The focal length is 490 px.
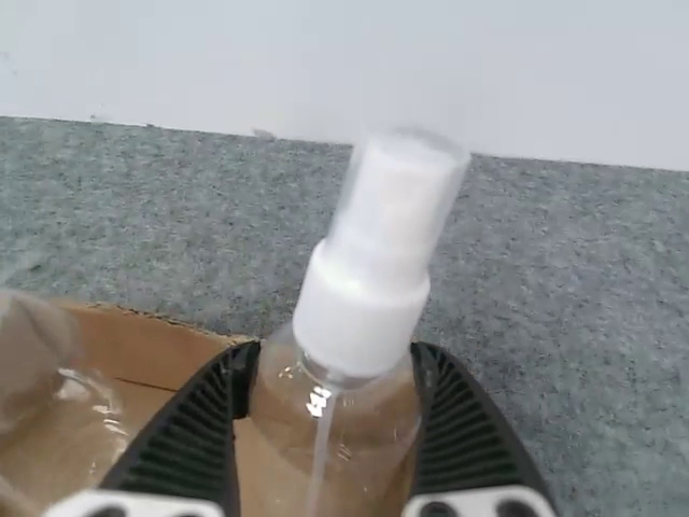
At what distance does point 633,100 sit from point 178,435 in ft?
1.061

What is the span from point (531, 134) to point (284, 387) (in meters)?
0.266

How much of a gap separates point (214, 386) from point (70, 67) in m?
0.264

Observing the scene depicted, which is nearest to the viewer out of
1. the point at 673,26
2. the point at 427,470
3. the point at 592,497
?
the point at 427,470

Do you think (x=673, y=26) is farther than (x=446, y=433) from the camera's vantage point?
Yes

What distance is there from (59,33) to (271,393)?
26.6 cm

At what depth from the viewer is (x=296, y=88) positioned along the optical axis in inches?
11.65

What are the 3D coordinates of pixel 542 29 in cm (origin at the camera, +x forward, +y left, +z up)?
(27.2, -11.2, 12.4)

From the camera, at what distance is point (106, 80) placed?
29.4 centimetres

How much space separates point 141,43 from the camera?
28.1 cm

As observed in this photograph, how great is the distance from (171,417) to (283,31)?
0.772ft

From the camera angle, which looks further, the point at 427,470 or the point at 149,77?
the point at 149,77

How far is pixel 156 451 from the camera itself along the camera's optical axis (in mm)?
85

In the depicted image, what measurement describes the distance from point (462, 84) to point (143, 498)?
0.902ft

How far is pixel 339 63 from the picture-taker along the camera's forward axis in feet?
0.923

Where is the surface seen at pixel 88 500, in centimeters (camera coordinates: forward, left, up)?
(7.6, 3.9, -3.8)

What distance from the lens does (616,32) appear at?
27.3 cm

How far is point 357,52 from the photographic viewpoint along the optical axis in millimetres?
276

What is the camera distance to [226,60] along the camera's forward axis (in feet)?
0.940

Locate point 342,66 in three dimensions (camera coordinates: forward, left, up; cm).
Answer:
(28.2, -0.2, 10.8)

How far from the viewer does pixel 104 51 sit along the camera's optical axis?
0.284 metres

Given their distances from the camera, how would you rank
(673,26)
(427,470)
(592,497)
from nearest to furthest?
(427,470), (592,497), (673,26)
